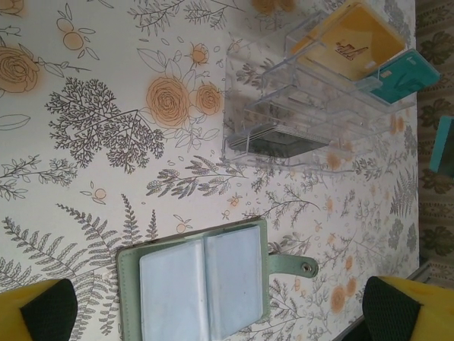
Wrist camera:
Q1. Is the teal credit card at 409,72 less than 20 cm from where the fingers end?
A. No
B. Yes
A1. A. No

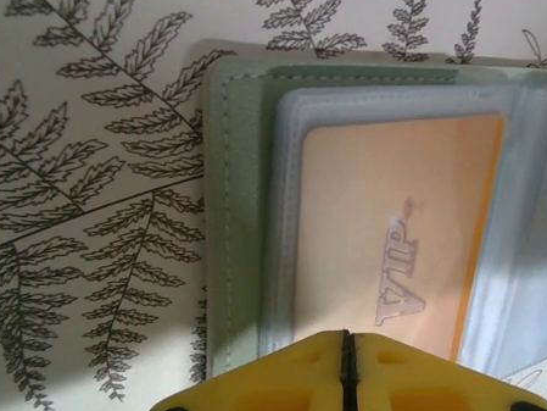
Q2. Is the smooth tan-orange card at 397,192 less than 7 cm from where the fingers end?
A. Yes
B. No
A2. A. Yes

